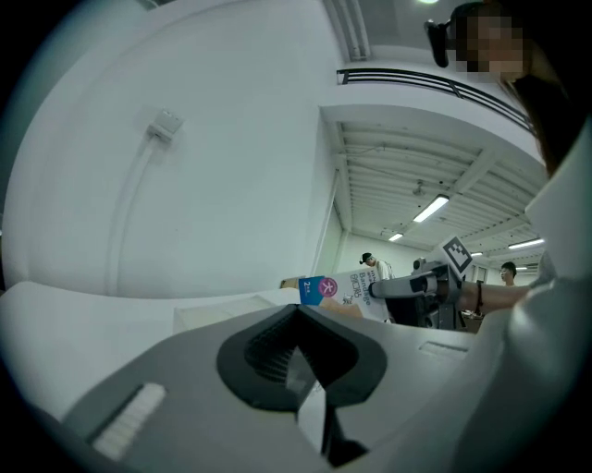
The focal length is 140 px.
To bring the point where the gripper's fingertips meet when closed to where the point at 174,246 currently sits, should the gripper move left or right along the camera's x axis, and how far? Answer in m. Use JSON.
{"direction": "left", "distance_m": 0.422}

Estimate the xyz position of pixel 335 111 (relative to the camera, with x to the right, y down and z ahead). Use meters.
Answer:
(0.410, -1.280, 1.127)

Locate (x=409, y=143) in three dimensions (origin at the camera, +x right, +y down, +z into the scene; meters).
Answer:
(1.541, -1.245, 1.372)

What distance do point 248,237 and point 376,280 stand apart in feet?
2.162

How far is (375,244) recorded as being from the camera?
541.2 cm

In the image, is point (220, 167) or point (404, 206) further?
point (404, 206)

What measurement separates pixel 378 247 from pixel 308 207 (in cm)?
521.8

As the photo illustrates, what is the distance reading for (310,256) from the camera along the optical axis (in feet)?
6.052

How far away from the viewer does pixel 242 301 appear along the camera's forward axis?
342mm

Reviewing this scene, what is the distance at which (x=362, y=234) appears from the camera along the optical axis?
5.474m

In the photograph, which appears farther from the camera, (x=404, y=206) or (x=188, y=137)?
(x=404, y=206)

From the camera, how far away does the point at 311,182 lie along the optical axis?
1357 millimetres

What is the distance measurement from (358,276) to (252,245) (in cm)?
66.9

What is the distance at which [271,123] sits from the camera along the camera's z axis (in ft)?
2.180

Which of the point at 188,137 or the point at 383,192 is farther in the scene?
the point at 383,192

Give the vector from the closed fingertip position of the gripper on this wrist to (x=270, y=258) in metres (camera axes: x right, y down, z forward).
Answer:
(-0.185, 0.111, 0.863)

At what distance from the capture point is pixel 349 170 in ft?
8.068

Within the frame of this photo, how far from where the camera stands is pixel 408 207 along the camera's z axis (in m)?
2.860

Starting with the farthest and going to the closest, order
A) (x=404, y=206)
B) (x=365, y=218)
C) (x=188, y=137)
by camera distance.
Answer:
(x=365, y=218) > (x=404, y=206) > (x=188, y=137)

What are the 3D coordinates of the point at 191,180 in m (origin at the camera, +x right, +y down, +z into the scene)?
(-0.361, -0.190, 0.399)

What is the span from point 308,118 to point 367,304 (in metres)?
1.411

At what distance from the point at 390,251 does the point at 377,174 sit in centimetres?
421.6

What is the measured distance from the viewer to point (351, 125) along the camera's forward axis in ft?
4.932

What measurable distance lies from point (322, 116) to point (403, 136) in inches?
43.84

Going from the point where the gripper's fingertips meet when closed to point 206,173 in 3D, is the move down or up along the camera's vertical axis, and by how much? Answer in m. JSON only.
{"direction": "up", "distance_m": 0.285}

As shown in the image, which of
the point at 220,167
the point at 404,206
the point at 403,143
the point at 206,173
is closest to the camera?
the point at 206,173

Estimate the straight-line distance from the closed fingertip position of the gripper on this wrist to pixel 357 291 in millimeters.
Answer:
121
